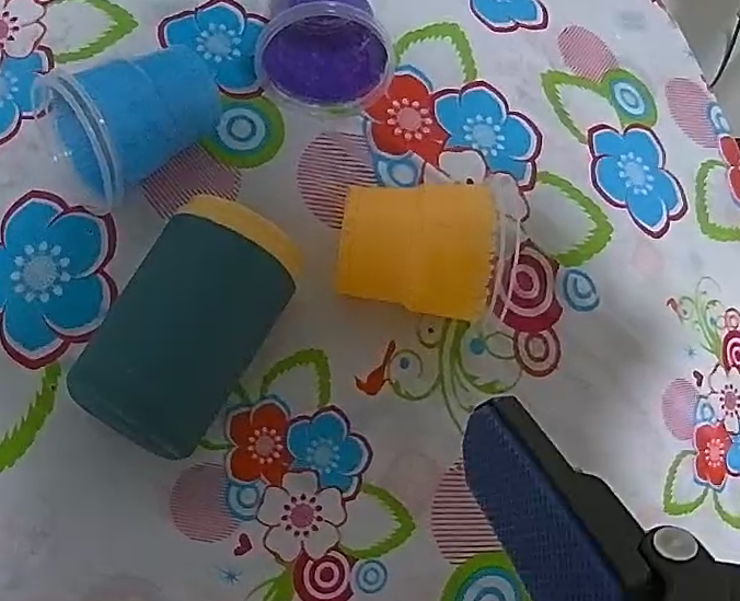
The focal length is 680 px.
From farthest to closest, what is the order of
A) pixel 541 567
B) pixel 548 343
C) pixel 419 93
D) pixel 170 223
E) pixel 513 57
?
pixel 513 57 > pixel 419 93 > pixel 548 343 > pixel 170 223 > pixel 541 567

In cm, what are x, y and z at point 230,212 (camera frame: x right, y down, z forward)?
(-6.2, -3.9, 29.2)

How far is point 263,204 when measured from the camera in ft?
1.184

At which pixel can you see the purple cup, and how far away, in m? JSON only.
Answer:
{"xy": [324, 41], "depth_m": 0.396}

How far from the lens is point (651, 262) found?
41.0 centimetres

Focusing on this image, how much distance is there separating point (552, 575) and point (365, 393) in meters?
0.246

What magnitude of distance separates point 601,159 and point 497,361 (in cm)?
16.6

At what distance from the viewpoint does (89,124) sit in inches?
10.86

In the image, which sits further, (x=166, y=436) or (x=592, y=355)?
(x=592, y=355)

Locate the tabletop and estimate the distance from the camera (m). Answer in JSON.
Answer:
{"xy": [727, 137], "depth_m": 0.476}

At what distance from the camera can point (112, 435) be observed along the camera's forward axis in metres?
0.300

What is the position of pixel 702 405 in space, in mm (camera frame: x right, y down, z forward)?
(212, 71, 384)

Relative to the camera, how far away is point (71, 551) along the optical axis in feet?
0.907

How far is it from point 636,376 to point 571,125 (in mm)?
170

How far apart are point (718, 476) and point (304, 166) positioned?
0.321 meters

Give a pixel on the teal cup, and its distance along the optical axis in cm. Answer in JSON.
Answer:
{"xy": [181, 335], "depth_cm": 27.3}

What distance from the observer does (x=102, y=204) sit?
1.110 feet

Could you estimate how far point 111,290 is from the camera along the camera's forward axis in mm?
324

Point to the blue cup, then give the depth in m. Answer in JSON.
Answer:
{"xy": [130, 119], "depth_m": 0.293}

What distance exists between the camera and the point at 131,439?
281mm

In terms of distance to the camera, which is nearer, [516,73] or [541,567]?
[541,567]
